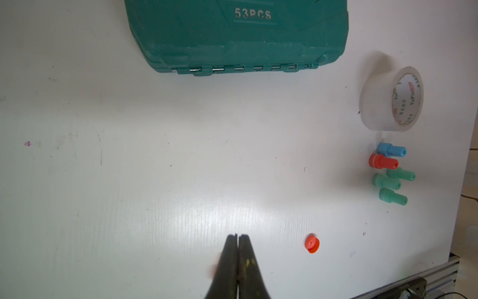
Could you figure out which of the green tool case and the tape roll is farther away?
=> The tape roll.
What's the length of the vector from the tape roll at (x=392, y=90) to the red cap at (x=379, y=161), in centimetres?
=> It comes to 12.2 centimeters.
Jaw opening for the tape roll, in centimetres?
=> Close to 10.7 centimeters.
